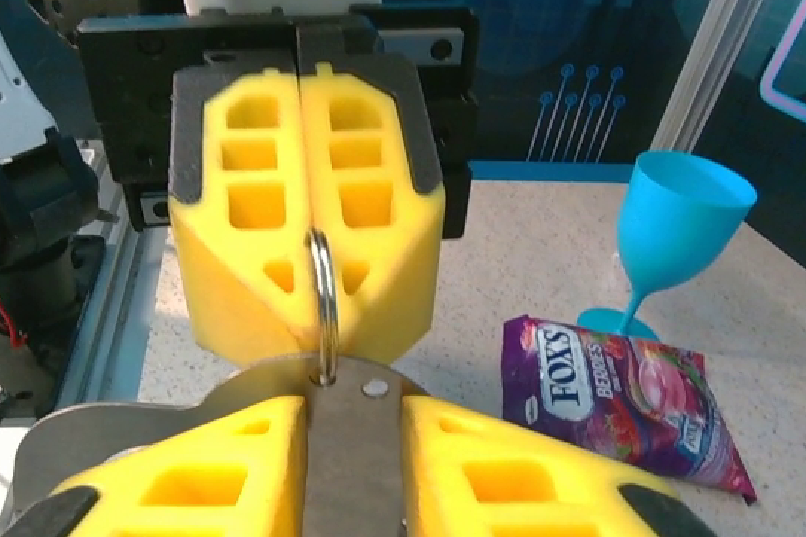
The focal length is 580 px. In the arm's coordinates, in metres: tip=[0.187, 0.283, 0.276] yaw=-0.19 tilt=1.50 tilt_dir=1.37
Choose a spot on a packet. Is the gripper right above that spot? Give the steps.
Packet: pixel (626, 399)
Spot straight below the gripper: (354, 426)
Offset right in the picture: about 0.231 m
Offset up in the picture: about 0.230 m
Picture right, in the arm's axes = (cos(yaw), sin(yaw)) = (cos(-0.19), sin(-0.19)) = (0.982, -0.189)
Picture up, in the arm's axes = (-sin(yaw), cos(yaw)) = (0.189, 0.982)
Move = offset right * picture right + offset up * picture up = 0.231 * (0.982, -0.189) + 0.230 * (0.189, 0.982) = (0.270, 0.182) m
New position = tip + move = (0.187, 0.283) + (0.270, 0.182) = (0.457, 0.465) m
Length of the move = sqrt(0.270^2 + 0.182^2) = 0.326 m
Lined up (within 0.02 m)? 0.326 >= 0.02, so no
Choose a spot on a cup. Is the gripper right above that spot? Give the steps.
Cup: pixel (678, 220)
Spot straight below the gripper: (354, 426)
Offset right in the picture: about 0.248 m
Offset up in the picture: about 0.287 m
Picture right, in the arm's axes = (cos(yaw), sin(yaw)) = (cos(-0.19), sin(-0.19)) = (0.982, -0.189)
Picture up, in the arm's axes = (-sin(yaw), cos(yaw)) = (0.189, 0.982)
Move = offset right * picture right + offset up * picture up = 0.248 * (0.982, -0.189) + 0.287 * (0.189, 0.982) = (0.298, 0.235) m
New position = tip + move = (0.187, 0.283) + (0.298, 0.235) = (0.485, 0.518) m
Length of the move = sqrt(0.298^2 + 0.235^2) = 0.380 m
Lined up (within 0.02 m)? 0.380 >= 0.02, so no
